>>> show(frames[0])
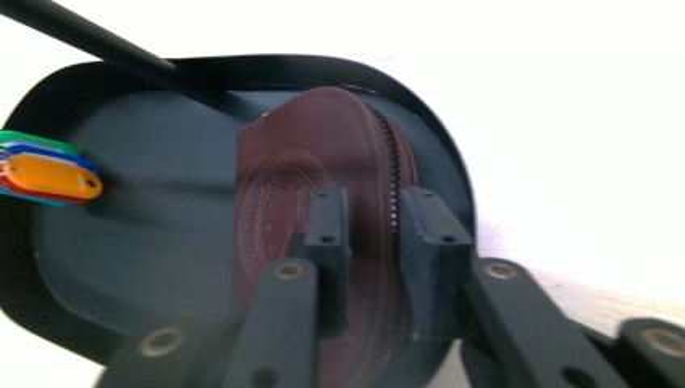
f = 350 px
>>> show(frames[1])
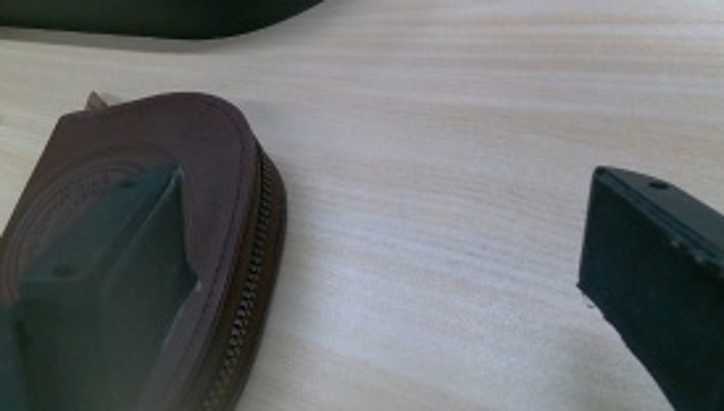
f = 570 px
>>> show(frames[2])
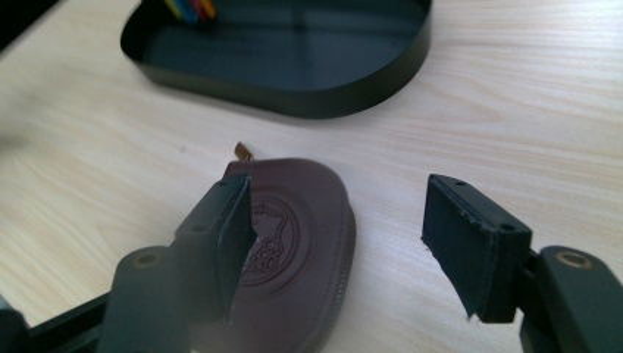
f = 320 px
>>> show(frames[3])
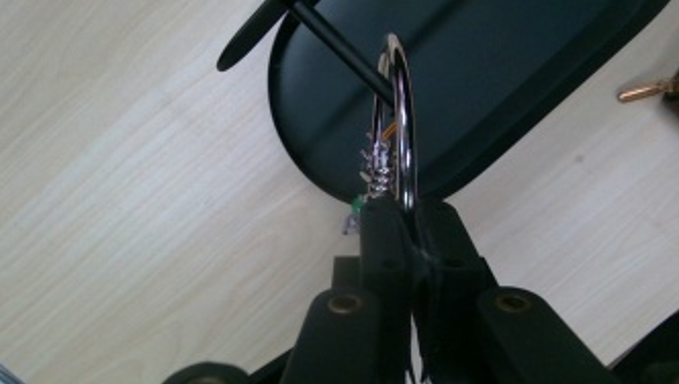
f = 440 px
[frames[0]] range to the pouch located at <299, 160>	0.152 metres.
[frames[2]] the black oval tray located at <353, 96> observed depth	0.205 metres.
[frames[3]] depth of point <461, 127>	0.299 metres.
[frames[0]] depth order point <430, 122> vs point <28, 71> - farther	Point <28, 71>.
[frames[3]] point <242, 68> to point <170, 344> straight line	0.201 metres.
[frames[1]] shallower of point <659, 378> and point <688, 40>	Point <659, 378>.
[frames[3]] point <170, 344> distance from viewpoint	0.322 metres.
